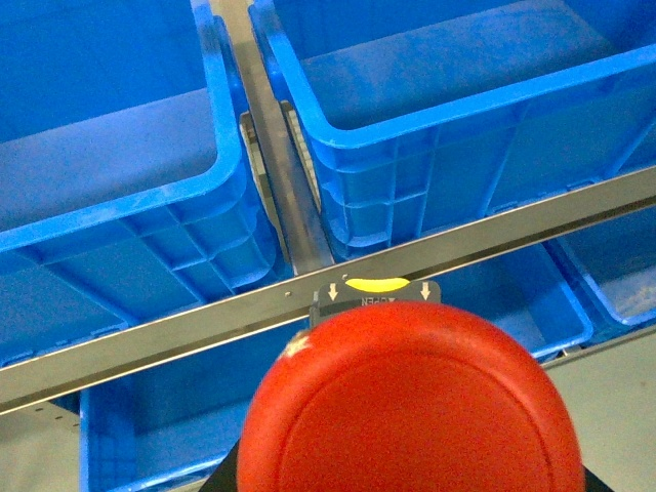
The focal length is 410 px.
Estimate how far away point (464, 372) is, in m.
0.07
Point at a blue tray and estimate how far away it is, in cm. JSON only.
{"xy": [449, 113], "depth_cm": 25.3}
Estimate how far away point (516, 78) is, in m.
0.50
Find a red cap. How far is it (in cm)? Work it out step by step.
Pixel: (415, 397)
Edge pixels: (255, 396), (559, 396)
Size in the image = 559 - 255 = 304 px
Physical size ≈ 5.1 cm
Depth = focal length · physical size / size in the image = 410 · 5.1 / 304 = 6.9 cm
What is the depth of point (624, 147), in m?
0.36
